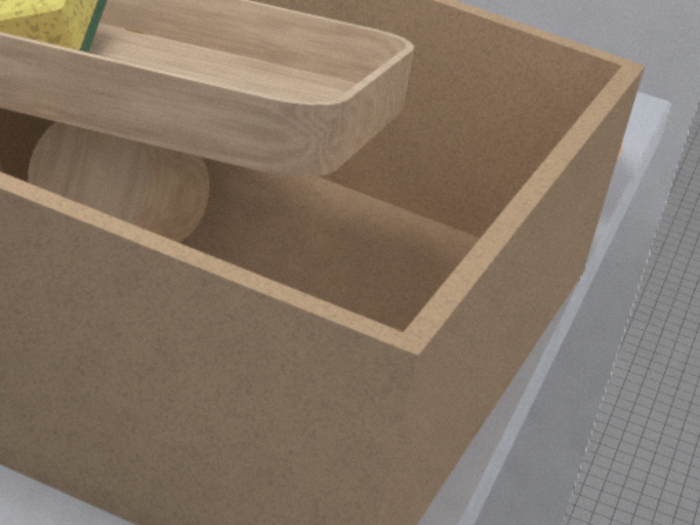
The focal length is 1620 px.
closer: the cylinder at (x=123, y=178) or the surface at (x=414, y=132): the cylinder at (x=123, y=178)
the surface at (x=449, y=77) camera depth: 81.3 centimeters
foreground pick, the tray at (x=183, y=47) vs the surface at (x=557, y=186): the surface at (x=557, y=186)
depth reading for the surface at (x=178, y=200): 70.6 centimeters
